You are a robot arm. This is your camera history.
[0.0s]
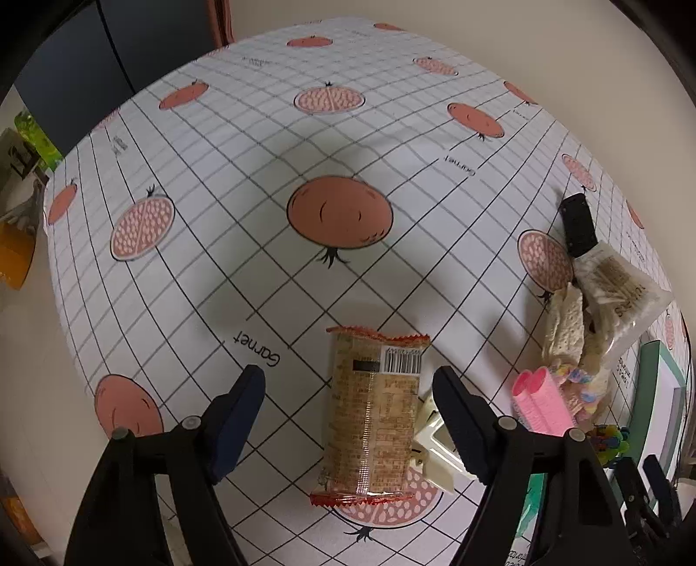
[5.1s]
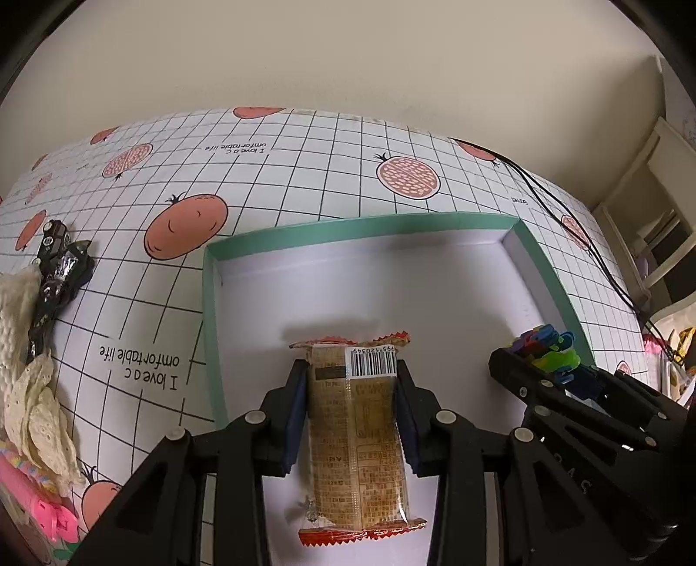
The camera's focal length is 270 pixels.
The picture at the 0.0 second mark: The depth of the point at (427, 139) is 20cm.
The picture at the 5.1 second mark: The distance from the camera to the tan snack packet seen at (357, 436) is 10cm.
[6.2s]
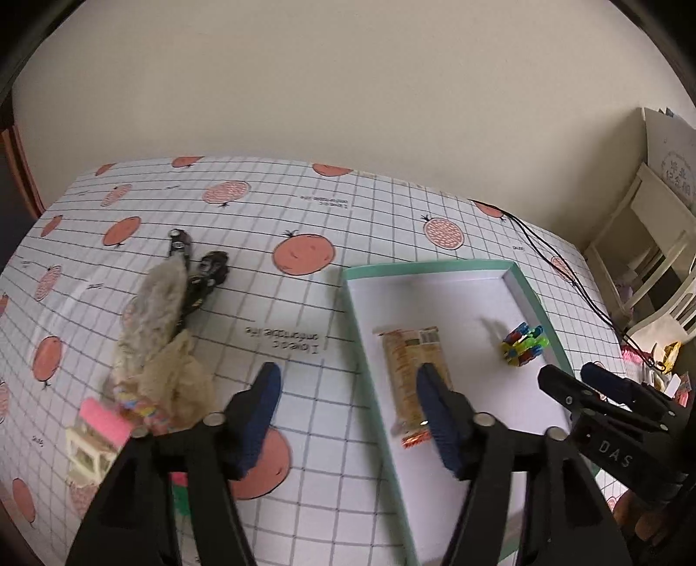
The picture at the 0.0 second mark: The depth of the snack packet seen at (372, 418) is 12cm.
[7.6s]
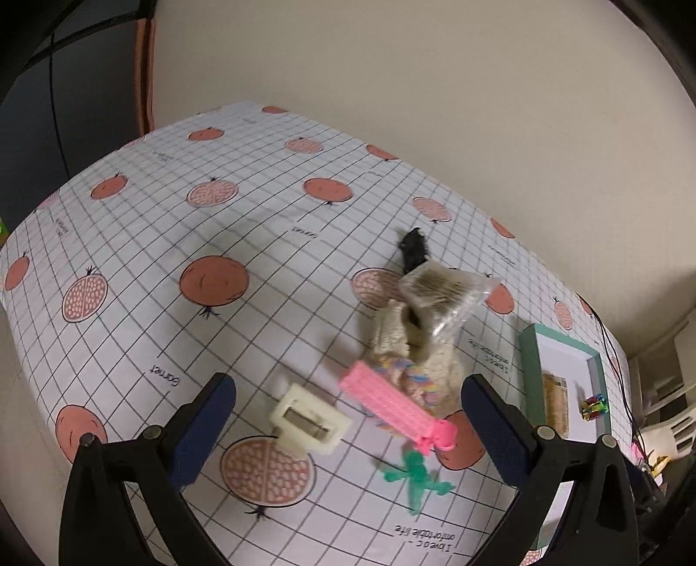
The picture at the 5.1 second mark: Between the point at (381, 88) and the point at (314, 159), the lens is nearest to the point at (314, 159).
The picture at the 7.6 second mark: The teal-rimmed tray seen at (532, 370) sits 27cm from the camera.
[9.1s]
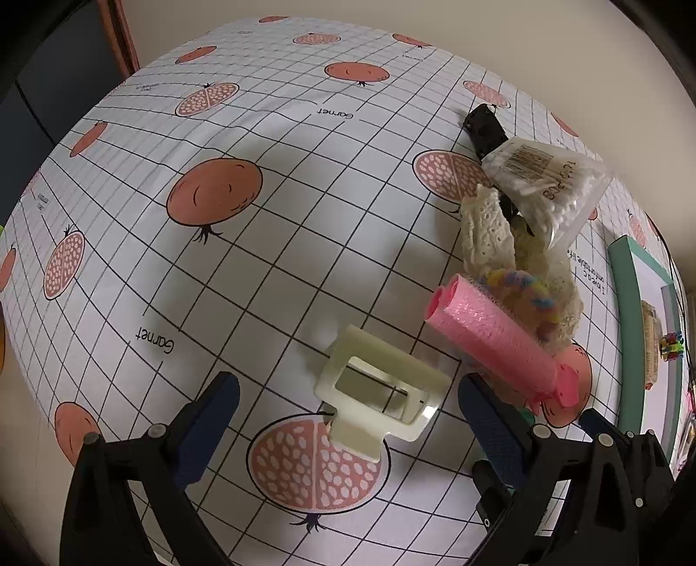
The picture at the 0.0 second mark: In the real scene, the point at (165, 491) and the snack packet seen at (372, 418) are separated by 15cm, point to point.
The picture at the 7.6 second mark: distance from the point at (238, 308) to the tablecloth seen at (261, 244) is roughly 8cm
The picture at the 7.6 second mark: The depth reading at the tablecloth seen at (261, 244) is 28cm.
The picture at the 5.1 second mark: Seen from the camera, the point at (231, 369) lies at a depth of 12cm.
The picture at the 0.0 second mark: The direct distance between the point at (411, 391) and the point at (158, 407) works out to 15cm.
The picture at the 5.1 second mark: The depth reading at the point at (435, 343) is 15cm.
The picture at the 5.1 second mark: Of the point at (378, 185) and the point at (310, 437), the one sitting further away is the point at (378, 185).
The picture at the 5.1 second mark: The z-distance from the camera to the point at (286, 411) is 8cm.
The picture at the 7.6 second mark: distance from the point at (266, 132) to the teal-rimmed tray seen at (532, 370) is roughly 59cm
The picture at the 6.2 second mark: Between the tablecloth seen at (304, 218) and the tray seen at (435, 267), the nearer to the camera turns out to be the tray.
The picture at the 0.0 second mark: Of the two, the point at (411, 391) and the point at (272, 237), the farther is the point at (272, 237).
